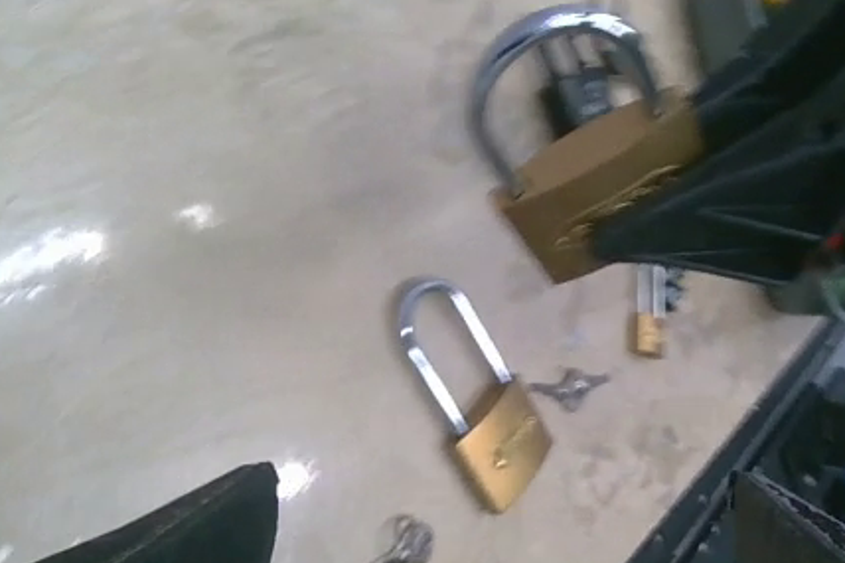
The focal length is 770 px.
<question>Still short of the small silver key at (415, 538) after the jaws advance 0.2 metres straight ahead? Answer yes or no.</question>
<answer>No.</answer>
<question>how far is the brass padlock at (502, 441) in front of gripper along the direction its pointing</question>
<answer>Something like 0.140 metres.</answer>
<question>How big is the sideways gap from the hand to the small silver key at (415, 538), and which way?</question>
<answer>Probably 0.047 metres to the left.</answer>
